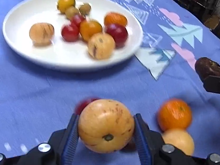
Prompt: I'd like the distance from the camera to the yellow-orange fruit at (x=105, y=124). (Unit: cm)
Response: about 9.9 centimetres

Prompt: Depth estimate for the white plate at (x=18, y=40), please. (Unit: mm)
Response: about 239 millimetres

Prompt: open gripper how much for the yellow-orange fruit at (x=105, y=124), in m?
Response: about 0.039 metres

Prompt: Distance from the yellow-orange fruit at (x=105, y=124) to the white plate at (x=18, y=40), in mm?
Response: about 221 millimetres

